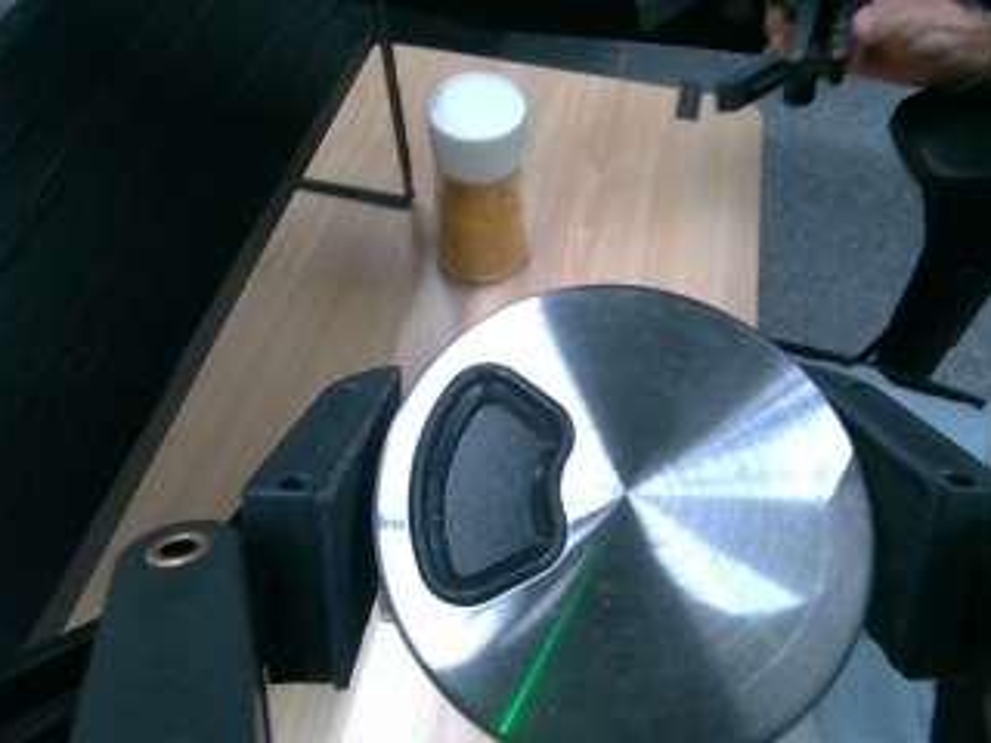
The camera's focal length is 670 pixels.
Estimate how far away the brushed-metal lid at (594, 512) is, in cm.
7.4
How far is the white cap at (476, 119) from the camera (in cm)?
41.8
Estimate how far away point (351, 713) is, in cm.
39.9
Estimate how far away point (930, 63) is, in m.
0.437
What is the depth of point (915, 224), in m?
1.362
